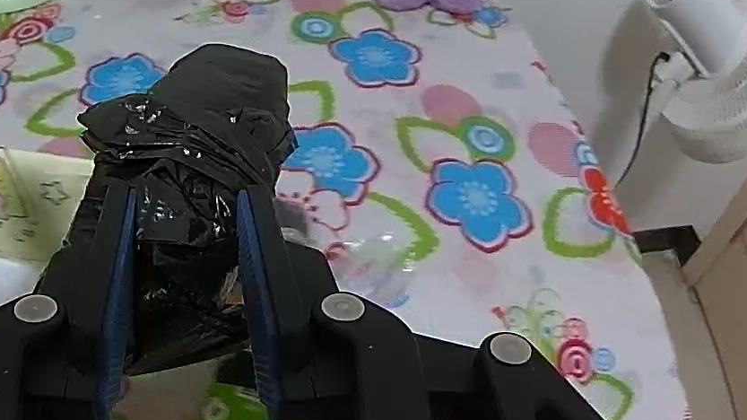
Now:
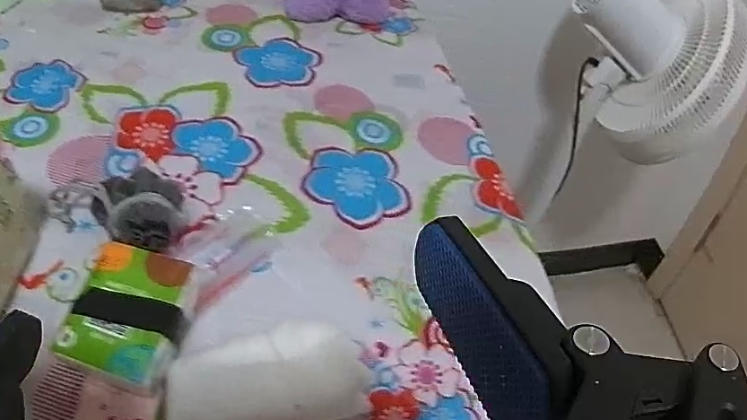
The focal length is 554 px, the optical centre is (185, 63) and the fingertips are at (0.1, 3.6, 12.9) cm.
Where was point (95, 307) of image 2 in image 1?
[243, 373]
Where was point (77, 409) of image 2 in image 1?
out of view
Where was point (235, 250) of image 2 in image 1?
[378, 286]
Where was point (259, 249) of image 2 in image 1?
[399, 282]
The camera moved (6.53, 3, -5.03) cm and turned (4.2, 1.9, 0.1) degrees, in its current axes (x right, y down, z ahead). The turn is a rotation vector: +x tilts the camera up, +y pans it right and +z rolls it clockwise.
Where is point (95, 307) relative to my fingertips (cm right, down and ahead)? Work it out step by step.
Same point in image 1: (243, 373)
Lens distortion: too large to triangulate
Depth ≈ 25.6 cm
Right of the camera ≈ -4.5 cm
Down from the camera ≈ 12.2 cm
From the fingertips = (right, down, depth) − fingertips = (-4.5, 12.2, 25.6) − (0.1, 3.6, 12.9) = (-4.6, 8.6, 12.7) cm
Between the fingers? no
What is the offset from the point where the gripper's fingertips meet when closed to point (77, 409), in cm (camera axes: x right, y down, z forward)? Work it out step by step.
Same point in image 1: out of view, so can't triangulate
Depth ≈ 23.1 cm
Right of the camera ≈ -5.3 cm
Down from the camera ≈ 17.1 cm
From the fingertips = (right, down, depth) − fingertips = (-5.3, 17.1, 23.1) − (0.1, 3.6, 12.9) = (-5.4, 13.5, 10.2) cm
Between the fingers? no
